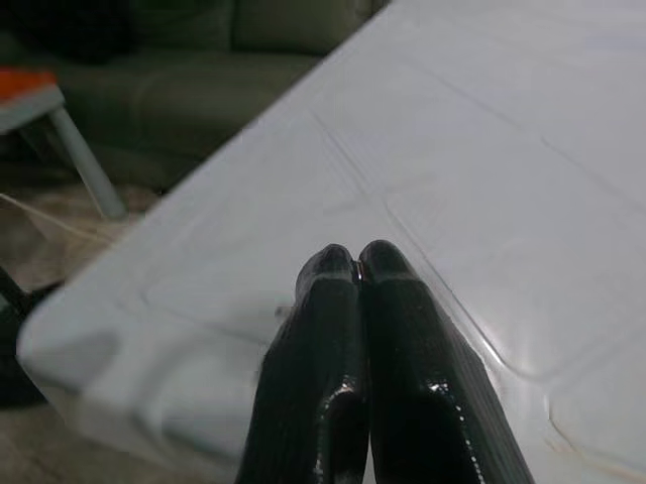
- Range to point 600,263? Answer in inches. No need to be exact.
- Estimated at 6 in.
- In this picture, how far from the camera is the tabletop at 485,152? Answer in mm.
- The tabletop at 485,152 sits about 228 mm away.
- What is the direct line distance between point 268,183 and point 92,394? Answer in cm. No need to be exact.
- Roughly 12 cm in a straight line.
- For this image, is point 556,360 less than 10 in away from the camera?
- Yes
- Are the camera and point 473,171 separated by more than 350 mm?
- No
